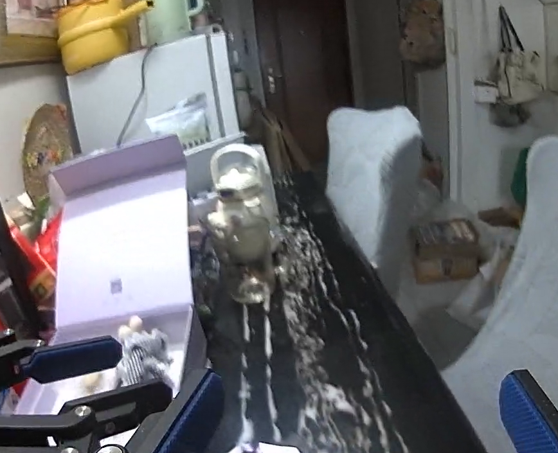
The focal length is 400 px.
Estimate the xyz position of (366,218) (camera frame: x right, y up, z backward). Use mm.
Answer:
(163, 15, -728)

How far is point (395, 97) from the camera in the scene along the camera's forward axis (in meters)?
3.22

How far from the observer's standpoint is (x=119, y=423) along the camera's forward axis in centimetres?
13.7

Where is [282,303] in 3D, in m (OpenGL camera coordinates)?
(0.004, -0.110, -0.563)

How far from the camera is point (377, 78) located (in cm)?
345.4

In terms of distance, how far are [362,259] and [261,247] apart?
16.9 cm

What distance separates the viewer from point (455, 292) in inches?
66.02

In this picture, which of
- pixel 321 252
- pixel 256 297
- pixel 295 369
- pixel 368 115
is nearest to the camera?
pixel 295 369

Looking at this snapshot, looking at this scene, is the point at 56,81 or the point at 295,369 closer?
the point at 295,369

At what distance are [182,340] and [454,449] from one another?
1.192ft

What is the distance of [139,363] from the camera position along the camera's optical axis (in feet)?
1.34

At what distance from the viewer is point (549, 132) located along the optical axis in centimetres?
187.3

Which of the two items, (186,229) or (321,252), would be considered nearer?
(186,229)

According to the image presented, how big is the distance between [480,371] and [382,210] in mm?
316

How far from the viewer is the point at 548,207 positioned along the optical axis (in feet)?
1.57

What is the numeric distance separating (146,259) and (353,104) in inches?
150.53

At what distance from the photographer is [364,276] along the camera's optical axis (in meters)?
0.59
